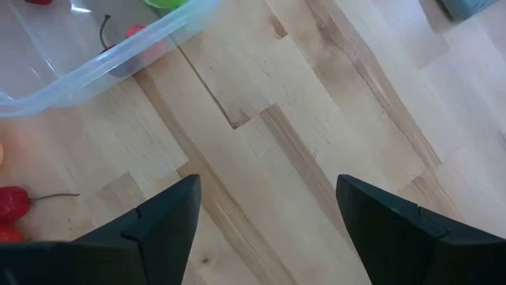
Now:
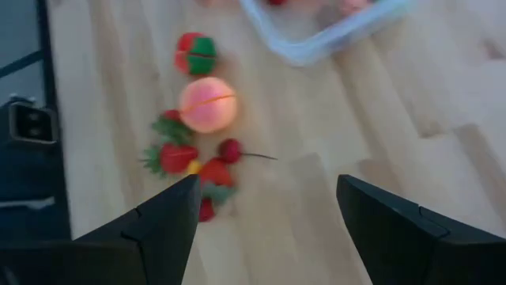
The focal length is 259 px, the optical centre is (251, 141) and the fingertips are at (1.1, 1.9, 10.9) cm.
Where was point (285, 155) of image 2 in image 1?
[90, 186]
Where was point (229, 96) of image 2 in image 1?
out of view
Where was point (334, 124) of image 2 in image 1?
[141, 136]
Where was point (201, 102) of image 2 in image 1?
out of view
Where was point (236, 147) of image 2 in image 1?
[20, 195]
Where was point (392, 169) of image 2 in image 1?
[212, 167]
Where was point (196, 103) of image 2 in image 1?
out of view
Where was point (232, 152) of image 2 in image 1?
[15, 203]
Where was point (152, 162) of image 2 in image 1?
out of view
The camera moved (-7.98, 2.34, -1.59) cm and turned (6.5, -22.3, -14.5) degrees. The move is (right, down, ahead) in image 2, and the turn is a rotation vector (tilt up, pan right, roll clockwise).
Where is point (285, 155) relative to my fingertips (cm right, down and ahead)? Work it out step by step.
Same point in image 1: (90, 186)
Lens distortion: small
With the camera's turn undone = (90, 186) rotated by (-6.5, 22.3, 14.5) degrees = (197, 183)
Parallax in x = 197 - 285 = -88 px
Pixels from centre = 197 - 251 = -54 px
Depth = (focal length * move right - pixels from centre * move ahead) / parallax = (259 * (-7.98) - (-54) * (-1.59)) / (-88) = (-2066.82 - 85.86) / (-88) = -2152.68 / (-88) = 24.5 cm
Right of the camera = (x - centre x) * depth / focal length = (285 - 251) * 24.5 / 259 = 3.2 cm
Down from the camera = (y - centre y) * depth / focal length = (155 - 141) * 24.5 / 259 = 1.3 cm
From the fingertips = (right, down, depth) - fingertips = (3.2, 1.3, 24.5) - (1.1, 1.9, 10.9) = (2.1, -0.6, 13.6) cm
Is that point where the fingertips would close? no
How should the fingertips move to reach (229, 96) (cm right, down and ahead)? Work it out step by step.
Same point in image 1: out of view, so can't triangulate
Depth ≈ 23.3 cm
Right of the camera = (x - centre x) * depth / focal length = (229 - 251) * 23.3 / 259 = -2.0 cm
Down from the camera = (y - centre y) * depth / focal length = (96 - 141) * 23.3 / 259 = -4.0 cm
From the fingertips = (right, down, depth) - fingertips = (-2.0, -4.0, 23.3) - (1.1, 1.9, 10.9) = (-3.1, -5.9, 12.4) cm
Is that point where the fingertips would close? no
